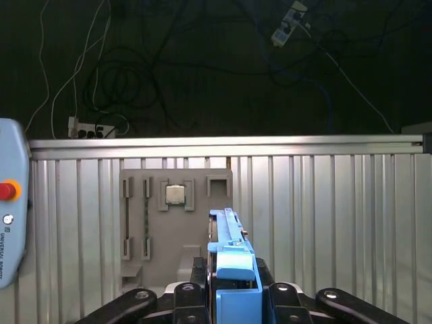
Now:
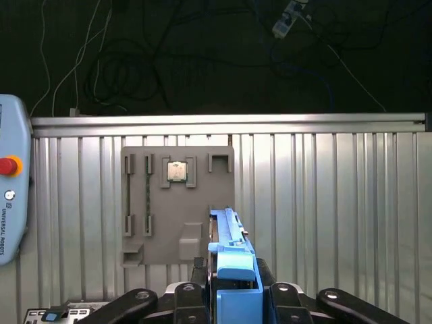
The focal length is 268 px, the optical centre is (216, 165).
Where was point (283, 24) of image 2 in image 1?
[282, 32]
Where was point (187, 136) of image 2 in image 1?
[186, 159]
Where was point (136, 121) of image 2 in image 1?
[135, 143]
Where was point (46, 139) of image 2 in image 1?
[44, 161]
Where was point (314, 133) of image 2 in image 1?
[312, 156]
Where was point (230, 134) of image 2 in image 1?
[228, 156]
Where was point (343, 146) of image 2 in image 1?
[341, 168]
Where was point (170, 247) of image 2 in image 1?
[168, 269]
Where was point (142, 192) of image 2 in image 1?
[140, 214]
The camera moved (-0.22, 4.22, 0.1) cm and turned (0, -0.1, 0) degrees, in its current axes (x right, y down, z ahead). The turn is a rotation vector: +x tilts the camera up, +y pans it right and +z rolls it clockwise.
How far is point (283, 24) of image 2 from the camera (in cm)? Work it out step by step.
Same point in image 1: (282, 32)
Lens distortion: small
Without the rotation = (282, 32) rotated by (0, 0.1, 0) degrees = (282, 32)
Shift in y = 32 − 24 = 8 px, too small to triangulate
Depth by eye ≈ 133.1 cm
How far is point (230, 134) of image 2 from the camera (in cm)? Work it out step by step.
Same point in image 1: (228, 156)
Lens distortion: small
Without the rotation = (228, 156) rotated by (0, 0.1, 0) degrees = (228, 156)
Shift in y = 156 − 134 = 22 px
Pixels from centre = 156 − 165 = -9 px
Depth = (focal length × move down − pixels from centre × move ahead) / shift = (268 × 4.22 − (-9) × 0.1) / 22 = (1130.96 − (-0.9)) / 22 = 1131.86 / 22 = 51.4 cm
